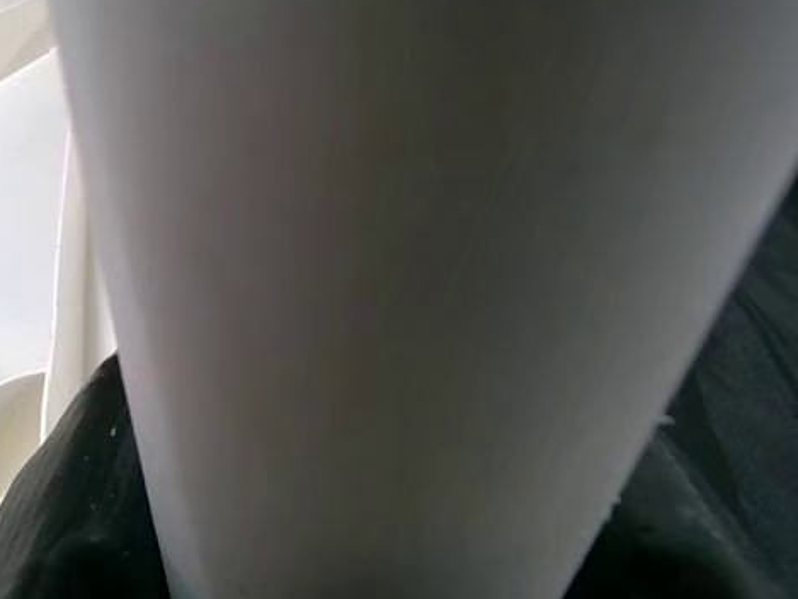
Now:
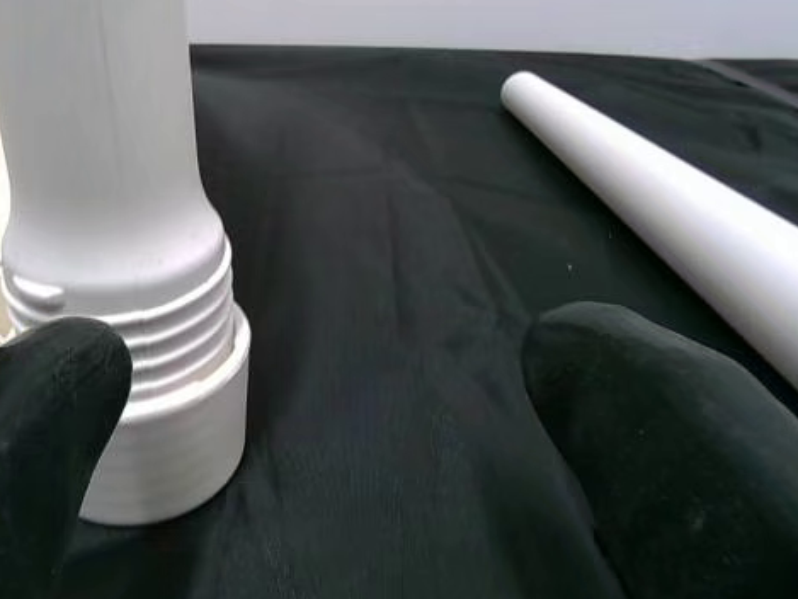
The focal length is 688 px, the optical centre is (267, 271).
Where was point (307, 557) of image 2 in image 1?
out of view
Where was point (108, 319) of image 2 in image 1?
out of view
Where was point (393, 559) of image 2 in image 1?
out of view
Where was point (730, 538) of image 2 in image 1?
on the gripper
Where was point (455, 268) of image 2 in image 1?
out of view
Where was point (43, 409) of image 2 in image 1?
on the gripper
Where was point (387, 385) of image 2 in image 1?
out of view
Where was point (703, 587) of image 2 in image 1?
on the gripper
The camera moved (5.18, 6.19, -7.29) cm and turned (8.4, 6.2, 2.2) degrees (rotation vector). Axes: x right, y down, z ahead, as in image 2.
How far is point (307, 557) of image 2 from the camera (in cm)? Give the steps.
Same point in image 1: out of view, so can't triangulate
Estimated depth ≈ 13.0 cm
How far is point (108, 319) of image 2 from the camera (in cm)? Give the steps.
Same point in image 1: out of view, so can't triangulate
Estimated depth ≈ 11.5 cm
